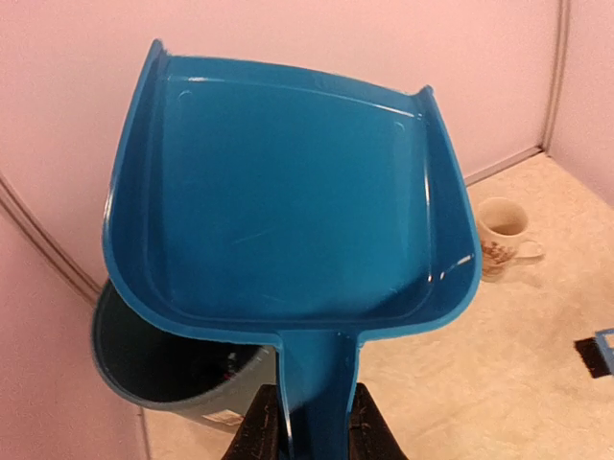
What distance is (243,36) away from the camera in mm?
414

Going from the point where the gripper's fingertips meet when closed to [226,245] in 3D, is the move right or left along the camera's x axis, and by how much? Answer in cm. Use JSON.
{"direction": "left", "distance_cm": 2.7}

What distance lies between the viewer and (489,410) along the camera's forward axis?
408mm

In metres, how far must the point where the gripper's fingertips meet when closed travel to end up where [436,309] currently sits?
0.048

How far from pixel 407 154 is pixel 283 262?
0.226ft

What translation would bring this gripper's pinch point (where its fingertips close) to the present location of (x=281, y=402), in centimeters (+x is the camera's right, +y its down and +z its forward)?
(-0.8, -0.8, -1.8)

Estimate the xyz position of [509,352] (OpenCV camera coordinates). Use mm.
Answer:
(329, 198, 461)

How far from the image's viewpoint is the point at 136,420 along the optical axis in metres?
0.514

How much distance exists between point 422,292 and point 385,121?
7.2 cm

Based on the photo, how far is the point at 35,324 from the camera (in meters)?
0.390

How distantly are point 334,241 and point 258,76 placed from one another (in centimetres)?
7.3

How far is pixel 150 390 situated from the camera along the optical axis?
1.055ft

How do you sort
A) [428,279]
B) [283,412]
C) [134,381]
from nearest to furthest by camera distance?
[283,412], [428,279], [134,381]

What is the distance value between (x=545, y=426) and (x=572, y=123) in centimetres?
75.5

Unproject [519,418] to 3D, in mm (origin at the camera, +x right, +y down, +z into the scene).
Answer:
(317, 281, 384)

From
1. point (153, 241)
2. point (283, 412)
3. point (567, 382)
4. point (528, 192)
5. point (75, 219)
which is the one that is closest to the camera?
point (283, 412)

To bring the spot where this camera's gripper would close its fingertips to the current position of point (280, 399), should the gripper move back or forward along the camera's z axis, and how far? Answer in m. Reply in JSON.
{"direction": "back", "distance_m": 0.018}

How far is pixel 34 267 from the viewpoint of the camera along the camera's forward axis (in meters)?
0.438

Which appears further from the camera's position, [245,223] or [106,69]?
[106,69]

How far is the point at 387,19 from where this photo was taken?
46.0 centimetres

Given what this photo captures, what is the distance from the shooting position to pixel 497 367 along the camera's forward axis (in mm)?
450

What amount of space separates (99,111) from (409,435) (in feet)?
2.119

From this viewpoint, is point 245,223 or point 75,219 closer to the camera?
point 245,223

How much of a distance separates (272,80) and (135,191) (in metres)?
0.070

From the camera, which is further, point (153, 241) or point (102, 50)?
point (102, 50)

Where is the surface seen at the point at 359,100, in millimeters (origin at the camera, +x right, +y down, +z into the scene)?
(22, -55, 135)

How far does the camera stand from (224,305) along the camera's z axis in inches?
3.93
